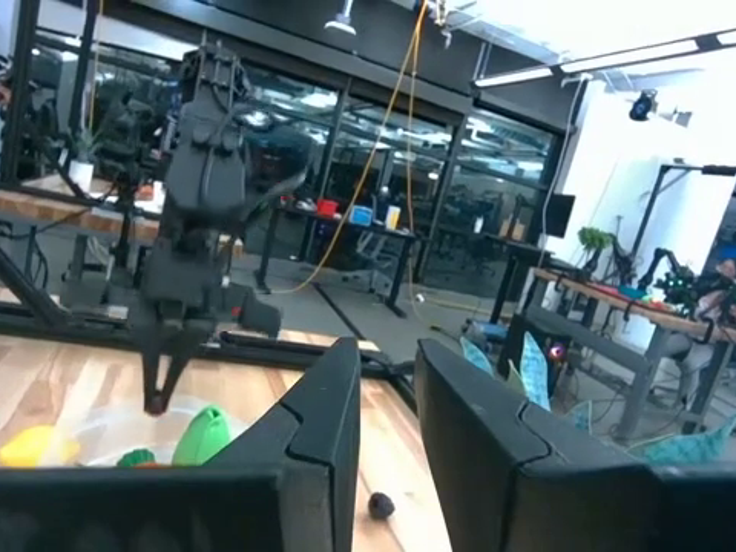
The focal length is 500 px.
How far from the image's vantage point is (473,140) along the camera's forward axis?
193.05 inches

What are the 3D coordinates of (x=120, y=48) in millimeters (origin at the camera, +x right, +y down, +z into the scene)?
(-2013, -1850, 3957)

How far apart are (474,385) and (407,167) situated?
4826 millimetres

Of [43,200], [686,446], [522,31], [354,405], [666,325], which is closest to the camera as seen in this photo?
[354,405]

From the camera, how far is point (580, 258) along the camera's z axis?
12.564 feet

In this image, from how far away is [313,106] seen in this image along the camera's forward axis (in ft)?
14.820

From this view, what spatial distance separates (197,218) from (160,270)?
2.21 inches

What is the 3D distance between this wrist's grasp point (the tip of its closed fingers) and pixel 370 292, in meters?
4.879

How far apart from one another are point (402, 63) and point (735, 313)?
329.5 centimetres

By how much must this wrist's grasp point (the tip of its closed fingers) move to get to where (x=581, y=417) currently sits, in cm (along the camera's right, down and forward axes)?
(15.0, 8.7, 26.3)

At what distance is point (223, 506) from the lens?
0.114 ft

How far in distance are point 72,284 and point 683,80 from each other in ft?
16.803

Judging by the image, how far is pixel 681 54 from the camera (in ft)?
10.210

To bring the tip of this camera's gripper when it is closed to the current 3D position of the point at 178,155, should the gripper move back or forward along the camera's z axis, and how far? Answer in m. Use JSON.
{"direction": "forward", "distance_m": 0.277}

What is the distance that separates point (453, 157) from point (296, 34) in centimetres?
181.9

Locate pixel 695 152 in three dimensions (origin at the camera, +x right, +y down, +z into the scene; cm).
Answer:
(264.4, -99.9, 408.5)

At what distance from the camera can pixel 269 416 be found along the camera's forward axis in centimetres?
7.1

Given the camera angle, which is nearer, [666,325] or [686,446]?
[686,446]

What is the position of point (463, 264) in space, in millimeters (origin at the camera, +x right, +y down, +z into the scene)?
(967, -119, 5115)

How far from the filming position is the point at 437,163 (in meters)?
4.879

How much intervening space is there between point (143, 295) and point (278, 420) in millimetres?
381

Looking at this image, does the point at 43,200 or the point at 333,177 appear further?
the point at 333,177

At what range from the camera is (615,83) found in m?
4.661

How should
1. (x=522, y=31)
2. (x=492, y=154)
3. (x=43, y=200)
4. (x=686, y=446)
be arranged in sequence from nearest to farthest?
1. (x=686, y=446)
2. (x=43, y=200)
3. (x=522, y=31)
4. (x=492, y=154)

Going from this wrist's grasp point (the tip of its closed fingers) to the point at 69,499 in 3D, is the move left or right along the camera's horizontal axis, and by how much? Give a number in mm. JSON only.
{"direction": "left", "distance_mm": 28}

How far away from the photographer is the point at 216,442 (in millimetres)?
393

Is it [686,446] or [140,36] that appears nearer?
[686,446]
